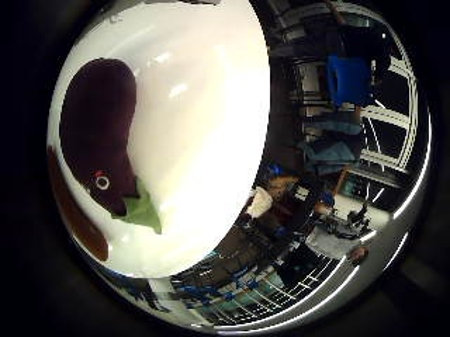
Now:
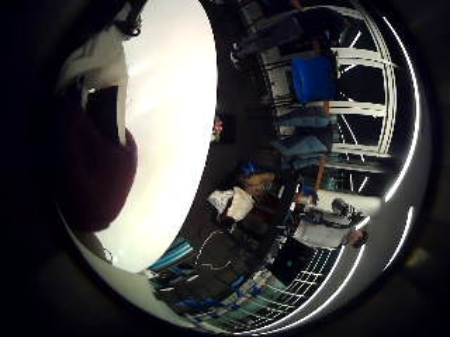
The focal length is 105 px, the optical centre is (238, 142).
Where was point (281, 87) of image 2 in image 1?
[311, 84]
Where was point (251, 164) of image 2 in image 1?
[275, 165]
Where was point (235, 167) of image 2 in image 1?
hidden
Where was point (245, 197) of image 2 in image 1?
[266, 197]
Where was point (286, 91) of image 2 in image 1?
[314, 89]
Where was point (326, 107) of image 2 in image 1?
[358, 112]
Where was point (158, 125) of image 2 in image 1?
[203, 162]
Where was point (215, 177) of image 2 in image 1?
hidden
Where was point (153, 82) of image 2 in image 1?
[191, 100]
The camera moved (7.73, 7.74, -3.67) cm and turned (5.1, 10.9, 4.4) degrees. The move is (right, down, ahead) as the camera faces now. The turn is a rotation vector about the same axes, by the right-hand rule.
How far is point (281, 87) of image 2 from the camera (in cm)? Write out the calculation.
Same point in image 1: (311, 84)
Lens distortion: too large to triangulate
Depth by eye ≈ 199.5 cm
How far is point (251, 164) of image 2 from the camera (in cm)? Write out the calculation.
Same point in image 1: (275, 165)
Lens distortion: small
With the camera's turn undone = (275, 165) rotated by (-5.1, -10.9, -4.4) degrees = (256, 172)
Shift in y = 172 - 164 = 8 px, too small to triangulate
Depth by eye ≈ 112.6 cm
